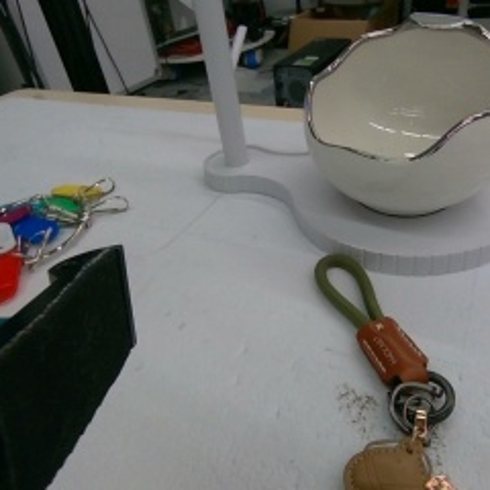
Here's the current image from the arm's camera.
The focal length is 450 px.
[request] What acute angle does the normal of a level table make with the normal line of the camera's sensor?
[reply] roughly 53 deg
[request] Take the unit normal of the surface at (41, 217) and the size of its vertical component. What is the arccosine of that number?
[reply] roughly 11 deg
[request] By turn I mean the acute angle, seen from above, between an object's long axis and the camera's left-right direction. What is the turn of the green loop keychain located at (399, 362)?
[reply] roughly 72 deg
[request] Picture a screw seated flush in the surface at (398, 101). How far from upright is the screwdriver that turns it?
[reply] roughly 76 deg
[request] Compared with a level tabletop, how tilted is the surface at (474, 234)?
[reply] roughly 2 deg
